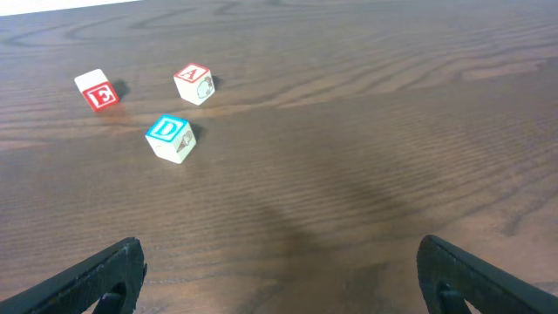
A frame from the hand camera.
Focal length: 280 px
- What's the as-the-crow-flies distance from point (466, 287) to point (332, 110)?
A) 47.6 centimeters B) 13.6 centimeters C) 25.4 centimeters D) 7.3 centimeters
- C) 25.4 centimeters
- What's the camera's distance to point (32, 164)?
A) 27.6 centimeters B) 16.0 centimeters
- A) 27.6 centimeters
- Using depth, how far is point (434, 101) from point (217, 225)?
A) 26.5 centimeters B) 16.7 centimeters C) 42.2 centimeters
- A) 26.5 centimeters
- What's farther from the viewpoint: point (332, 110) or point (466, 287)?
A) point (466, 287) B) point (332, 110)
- B) point (332, 110)
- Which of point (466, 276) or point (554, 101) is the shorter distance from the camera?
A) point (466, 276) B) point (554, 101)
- A) point (466, 276)
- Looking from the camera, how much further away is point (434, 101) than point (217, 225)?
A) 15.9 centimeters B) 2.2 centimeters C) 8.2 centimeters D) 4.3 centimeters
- C) 8.2 centimeters
